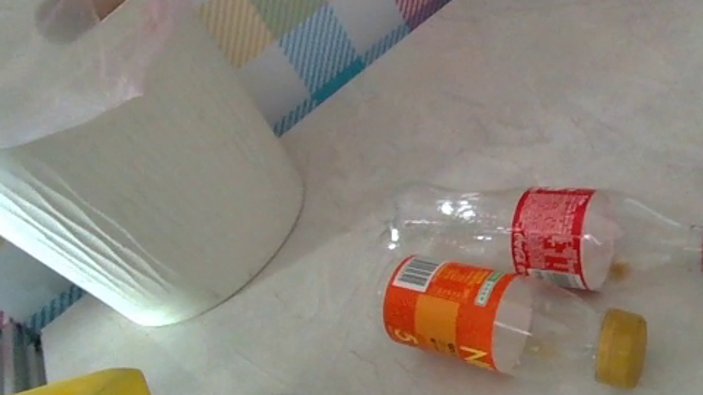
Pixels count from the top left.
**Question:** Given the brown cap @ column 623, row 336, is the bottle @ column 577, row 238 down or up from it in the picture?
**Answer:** up

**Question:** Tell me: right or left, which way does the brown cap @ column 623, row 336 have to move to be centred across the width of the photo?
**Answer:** left

